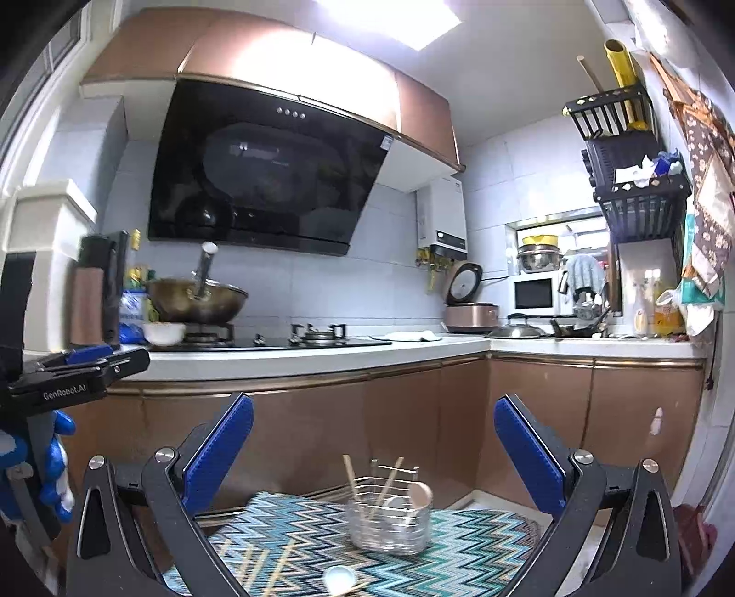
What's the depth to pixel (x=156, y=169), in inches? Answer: 25.9 inches
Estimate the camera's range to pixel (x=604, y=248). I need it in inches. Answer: 44.9 inches
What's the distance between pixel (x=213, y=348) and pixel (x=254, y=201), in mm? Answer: 532 millimeters
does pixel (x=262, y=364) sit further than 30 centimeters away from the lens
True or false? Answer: True
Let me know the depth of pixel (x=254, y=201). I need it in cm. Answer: 85.1 centimeters
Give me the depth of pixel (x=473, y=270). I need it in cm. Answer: 163.2 centimeters
